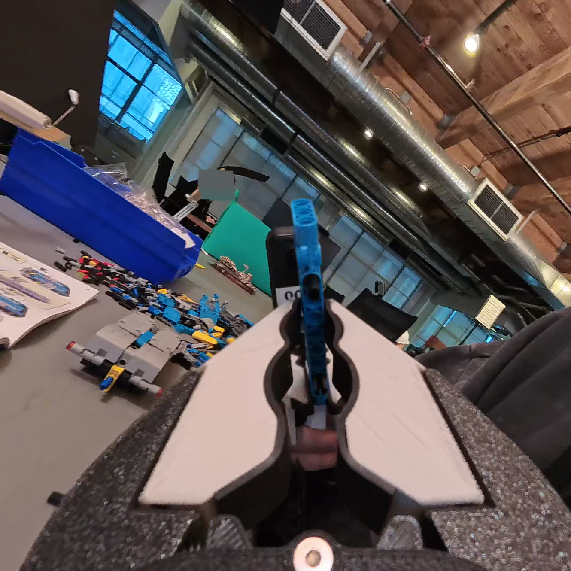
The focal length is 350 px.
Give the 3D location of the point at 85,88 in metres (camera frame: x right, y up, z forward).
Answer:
(-0.286, 0.275, 0.588)

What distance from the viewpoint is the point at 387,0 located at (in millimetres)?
2863

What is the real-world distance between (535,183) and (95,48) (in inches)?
187.07

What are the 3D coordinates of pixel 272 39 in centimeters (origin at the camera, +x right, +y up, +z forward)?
(-11.4, 307.0, 505.1)

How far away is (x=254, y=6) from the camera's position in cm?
92.6

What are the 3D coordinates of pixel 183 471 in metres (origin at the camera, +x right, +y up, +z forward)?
(-0.020, -0.037, 0.065)

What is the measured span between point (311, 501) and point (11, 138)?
94.1cm

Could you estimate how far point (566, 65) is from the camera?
8.412 ft

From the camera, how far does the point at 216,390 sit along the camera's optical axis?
87mm

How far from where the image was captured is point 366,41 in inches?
160.68

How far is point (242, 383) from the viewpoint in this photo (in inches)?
3.47

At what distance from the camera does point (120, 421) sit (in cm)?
26.6

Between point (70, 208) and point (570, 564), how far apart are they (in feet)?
2.311

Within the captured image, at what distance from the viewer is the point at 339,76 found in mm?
3669

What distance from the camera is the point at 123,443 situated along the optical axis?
0.240ft

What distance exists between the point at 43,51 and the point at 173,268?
0.304 metres
